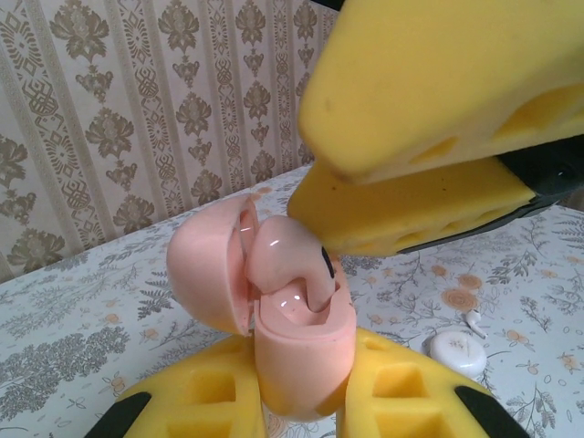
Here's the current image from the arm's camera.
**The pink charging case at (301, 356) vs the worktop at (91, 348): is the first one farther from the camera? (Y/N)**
N

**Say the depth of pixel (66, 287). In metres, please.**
0.460

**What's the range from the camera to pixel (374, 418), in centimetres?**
5.5

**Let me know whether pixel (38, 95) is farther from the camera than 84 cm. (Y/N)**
N

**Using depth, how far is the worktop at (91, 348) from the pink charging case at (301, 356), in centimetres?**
39.4

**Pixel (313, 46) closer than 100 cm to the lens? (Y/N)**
Y

